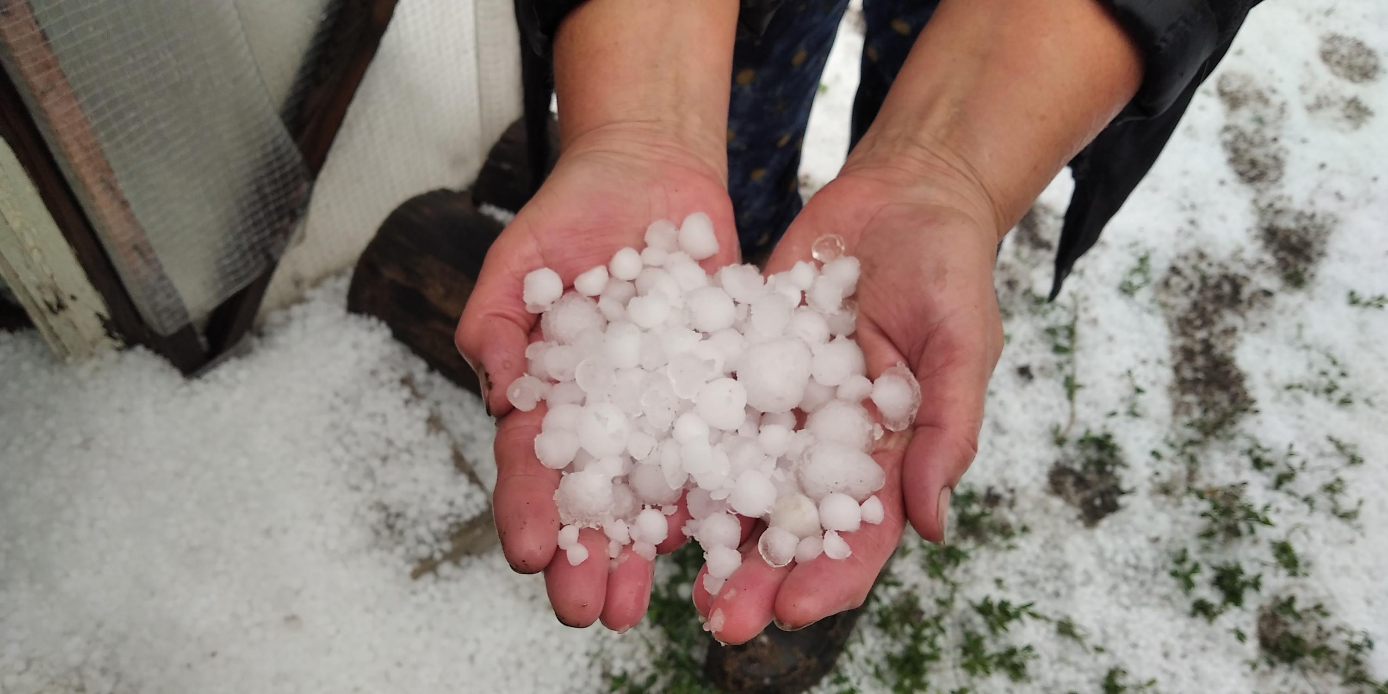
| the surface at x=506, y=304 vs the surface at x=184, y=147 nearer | surface at x=506, y=304 |
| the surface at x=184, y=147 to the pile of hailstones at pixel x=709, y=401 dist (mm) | 279 |
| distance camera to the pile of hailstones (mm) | 375 |
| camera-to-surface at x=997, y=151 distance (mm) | 402 |
